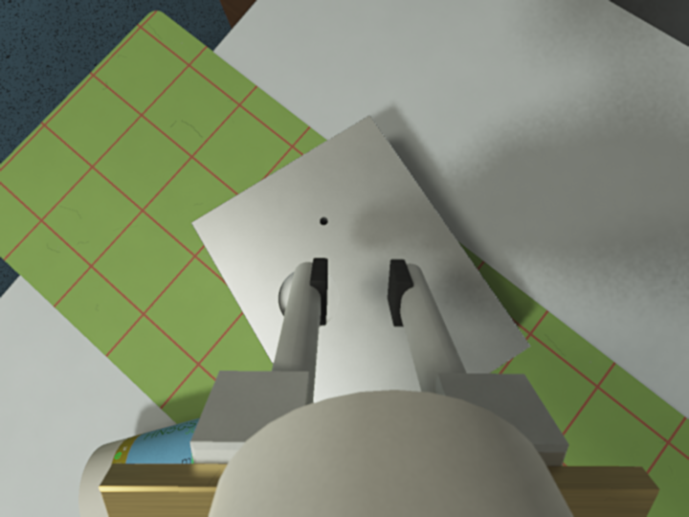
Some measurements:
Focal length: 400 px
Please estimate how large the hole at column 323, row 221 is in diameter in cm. 0.5
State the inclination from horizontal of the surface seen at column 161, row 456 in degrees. 35
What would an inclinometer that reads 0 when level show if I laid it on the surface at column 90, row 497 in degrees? 11
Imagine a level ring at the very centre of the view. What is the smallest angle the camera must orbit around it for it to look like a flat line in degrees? 81
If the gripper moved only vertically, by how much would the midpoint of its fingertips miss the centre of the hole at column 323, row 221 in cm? 4.3
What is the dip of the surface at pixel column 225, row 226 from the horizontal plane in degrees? 0
